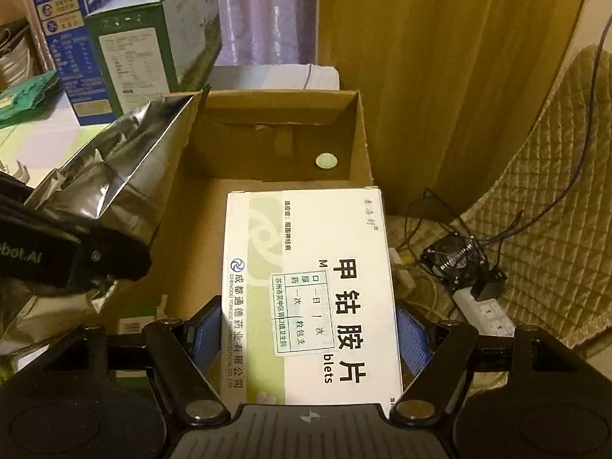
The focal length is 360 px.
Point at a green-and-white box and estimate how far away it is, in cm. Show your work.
Position in the image: (309, 326)
Edges: (222, 297), (393, 301)
Apparent size = √((393 - 222)² + (301 - 297)²) = 171 px
Real size ≈ 6.4 cm
Distance from the camera = focal length × real size / apparent size = 360 × 6.4 / 171 = 13.5 cm
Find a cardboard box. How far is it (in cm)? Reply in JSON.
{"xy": [155, 37], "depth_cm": 41.0}
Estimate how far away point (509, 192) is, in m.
0.675
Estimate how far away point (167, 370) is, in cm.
6.9
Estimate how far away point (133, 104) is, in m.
0.497
